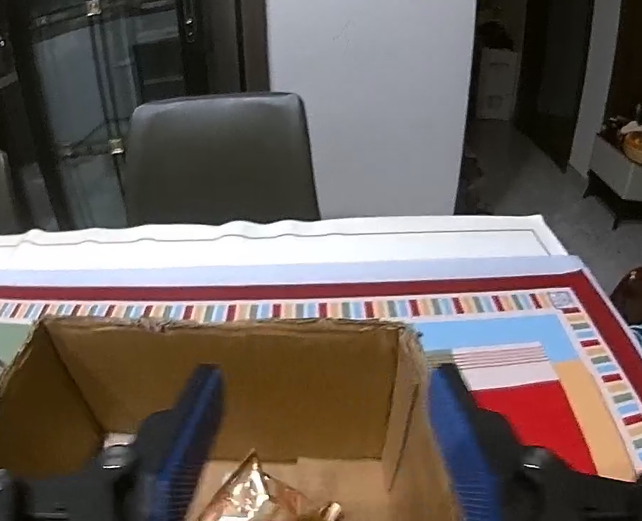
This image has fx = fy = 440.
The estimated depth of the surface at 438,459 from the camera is 170 millimeters.
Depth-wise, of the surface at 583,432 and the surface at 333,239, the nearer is the surface at 583,432.
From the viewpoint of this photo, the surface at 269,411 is 276 millimeters away.
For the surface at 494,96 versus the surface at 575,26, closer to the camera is the surface at 575,26.
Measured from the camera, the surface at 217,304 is 473 millimeters away.
